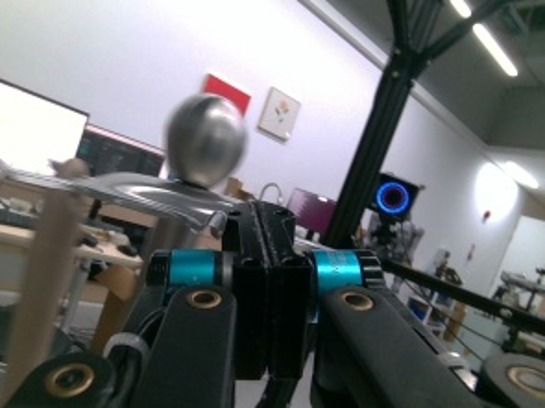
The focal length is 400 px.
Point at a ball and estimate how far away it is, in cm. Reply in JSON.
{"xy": [205, 139], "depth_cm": 14.6}
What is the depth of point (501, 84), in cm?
538.2
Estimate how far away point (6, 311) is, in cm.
130.2
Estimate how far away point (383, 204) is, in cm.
125.2
